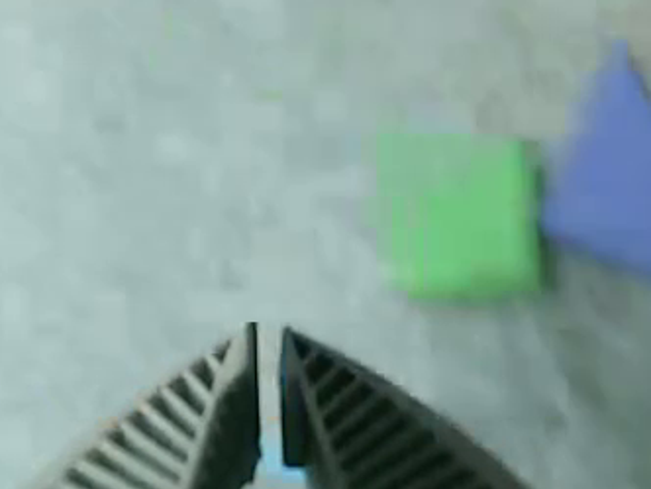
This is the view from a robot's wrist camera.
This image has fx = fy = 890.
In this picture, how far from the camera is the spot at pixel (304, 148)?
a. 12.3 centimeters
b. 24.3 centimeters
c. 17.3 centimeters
b
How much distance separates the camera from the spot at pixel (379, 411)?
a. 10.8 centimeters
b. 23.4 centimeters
a
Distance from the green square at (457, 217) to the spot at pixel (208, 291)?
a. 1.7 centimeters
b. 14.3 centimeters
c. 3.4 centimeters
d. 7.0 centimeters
d
